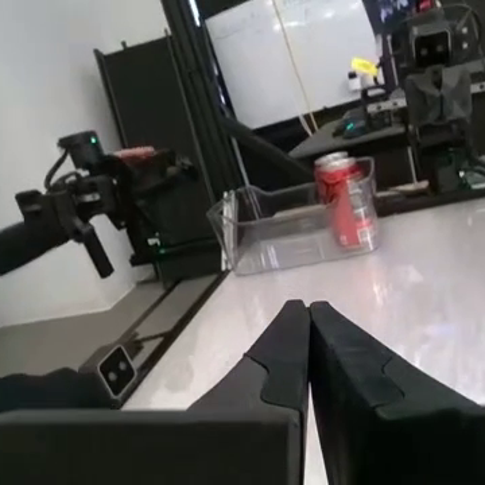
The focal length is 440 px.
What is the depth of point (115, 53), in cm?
286.0
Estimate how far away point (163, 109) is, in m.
2.920
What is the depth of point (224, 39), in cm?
301.5
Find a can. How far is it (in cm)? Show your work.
Position in the image: (346, 194)
Endpoints: (327, 209), (370, 193)
Apparent span = √((370 − 327)² + (209 − 193)²) = 46 px
Real span ≈ 6.4 cm
Depth = focal length × real span / apparent span = 440 × 6.4 / 46 = 61.2 cm
